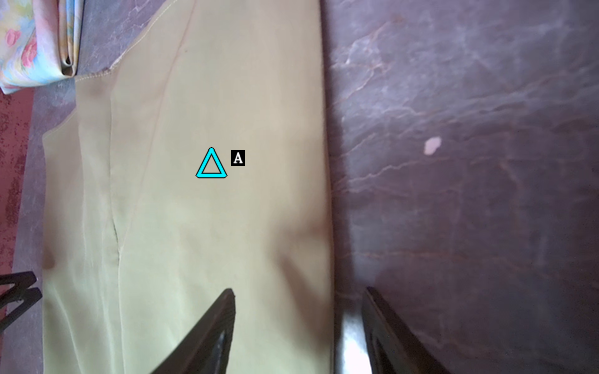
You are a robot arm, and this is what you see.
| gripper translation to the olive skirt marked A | 52mm left, 38mm up and 63mm forward |
